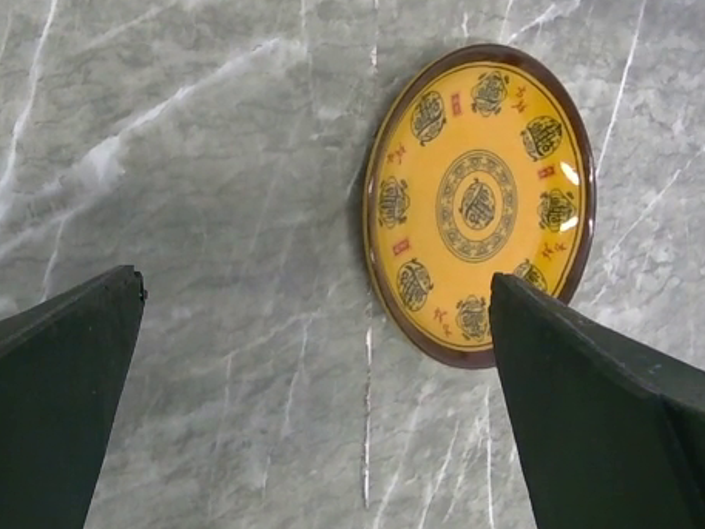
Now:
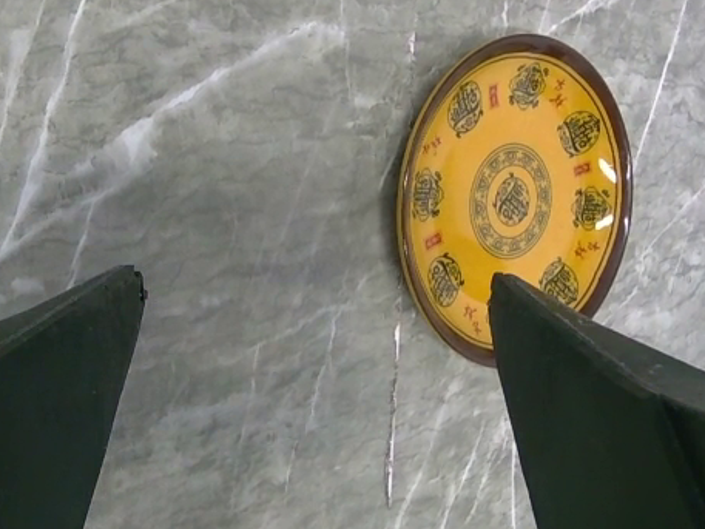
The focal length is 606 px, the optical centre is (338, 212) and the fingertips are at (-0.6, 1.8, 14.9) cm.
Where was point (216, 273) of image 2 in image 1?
[187, 285]
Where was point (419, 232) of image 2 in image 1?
[386, 239]
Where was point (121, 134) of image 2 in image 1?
[88, 153]
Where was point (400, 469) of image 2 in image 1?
[376, 471]
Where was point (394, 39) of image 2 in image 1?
[356, 52]
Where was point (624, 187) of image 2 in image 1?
[587, 189]
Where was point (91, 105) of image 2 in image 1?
[58, 126]
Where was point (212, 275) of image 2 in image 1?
[182, 287]
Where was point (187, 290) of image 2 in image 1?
[159, 303]
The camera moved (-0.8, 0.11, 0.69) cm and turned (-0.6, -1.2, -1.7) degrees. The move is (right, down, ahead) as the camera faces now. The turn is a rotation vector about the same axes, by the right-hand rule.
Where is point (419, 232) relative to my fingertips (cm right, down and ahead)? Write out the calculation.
In image 1: (386, 239)
Lens distortion: small
With the camera's turn undone = (386, 239) rotated by (0.6, 1.2, 1.7) degrees = (398, 234)
Parallax in x = 398 - 419 = -21 px
Pixels from centre = 398 - 338 = 60 px
Depth = (focal length * move right - pixels from centre * move ahead) / parallax = (606 * (-0.8) - 60 * 0.69) / (-21) = (-484.8 - 41.4) / (-21) = -526.2 / (-21) = 25.1 cm
Right of the camera = (x - centre x) * depth / focal length = (419 - 338) * 25.1 / 606 = 3.4 cm
Down from the camera = (y - centre y) * depth / focal length = (232 - 212) * 25.1 / 606 = 0.8 cm
From the fingertips = (right, down, depth) - fingertips = (3.4, 0.8, 25.1) - (-0.6, 1.8, 14.9) = (4.0, -1.0, 10.2) cm
Would closing now pinch that exact spot? no
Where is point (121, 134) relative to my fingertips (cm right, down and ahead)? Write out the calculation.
In image 1: (88, 153)
Lens distortion: small
With the camera's turn undone = (88, 153) rotated by (0.6, 1.2, 1.7) degrees = (104, 140)
Parallax in x = 104 - 121 = -17 px
Pixels from centre = 104 - 338 = -234 px
Depth = (focal length * move right - pixels from centre * move ahead) / parallax = (606 * (-0.8) - (-234) * 0.69) / (-17) = (-484.8 - (-161.46)) / (-17) = -323.34 / (-17) = 19.0 cm
Right of the camera = (x - centre x) * depth / focal length = (121 - 338) * 19.0 / 606 = -6.8 cm
Down from the camera = (y - centre y) * depth / focal length = (134 - 212) * 19.0 / 606 = -2.4 cm
From the fingertips = (right, down, depth) - fingertips = (-6.8, -2.4, 19.0) - (-0.6, 1.8, 14.9) = (-6.2, -4.2, 4.1) cm
Would closing now pinch that exact spot? no
